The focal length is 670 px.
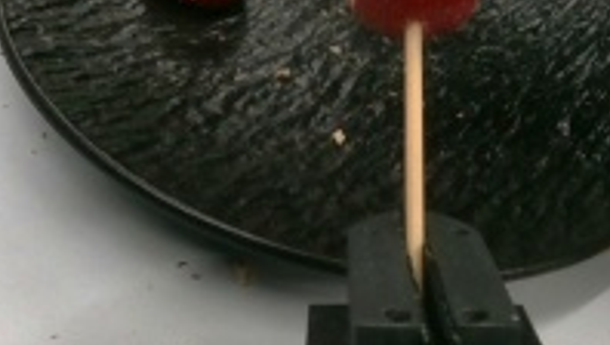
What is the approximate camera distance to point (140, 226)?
0.165 m

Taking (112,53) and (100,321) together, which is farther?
(112,53)

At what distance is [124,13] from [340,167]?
0.256 ft

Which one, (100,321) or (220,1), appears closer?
(100,321)

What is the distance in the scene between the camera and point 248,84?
19.2cm

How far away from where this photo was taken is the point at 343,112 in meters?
0.193

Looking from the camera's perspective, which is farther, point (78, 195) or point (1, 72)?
point (1, 72)

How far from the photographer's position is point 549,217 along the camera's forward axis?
0.168 m

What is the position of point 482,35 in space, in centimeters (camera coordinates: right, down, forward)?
(6.2, -4.7, 23.5)

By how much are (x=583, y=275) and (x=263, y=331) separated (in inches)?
3.66

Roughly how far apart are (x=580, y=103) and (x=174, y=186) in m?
0.136

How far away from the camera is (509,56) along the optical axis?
0.229 meters

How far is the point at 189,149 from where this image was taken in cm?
16.3

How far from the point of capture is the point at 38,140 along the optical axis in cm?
17.8

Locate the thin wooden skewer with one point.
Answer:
(411, 121)

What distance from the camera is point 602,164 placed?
0.616ft

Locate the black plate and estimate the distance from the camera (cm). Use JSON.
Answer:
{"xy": [549, 140], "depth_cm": 19.9}

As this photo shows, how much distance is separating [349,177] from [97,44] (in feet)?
0.248

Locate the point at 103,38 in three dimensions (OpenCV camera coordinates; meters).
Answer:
(-0.054, -0.035, 0.185)
